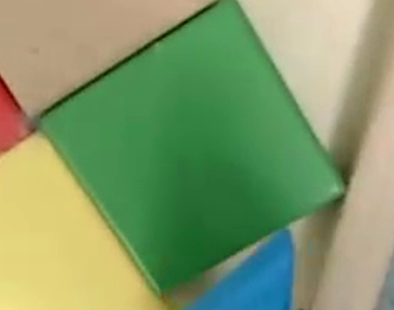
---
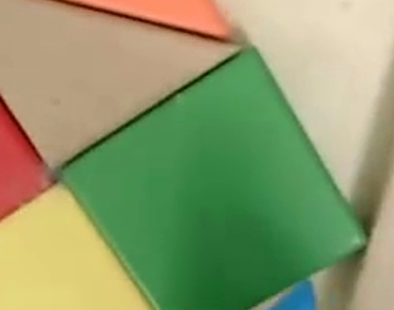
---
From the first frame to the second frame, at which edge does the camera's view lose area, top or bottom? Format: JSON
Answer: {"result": "bottom"}
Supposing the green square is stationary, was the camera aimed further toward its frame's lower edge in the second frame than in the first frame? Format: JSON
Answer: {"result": "no"}
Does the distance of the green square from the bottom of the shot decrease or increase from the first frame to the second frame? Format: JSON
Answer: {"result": "decrease"}
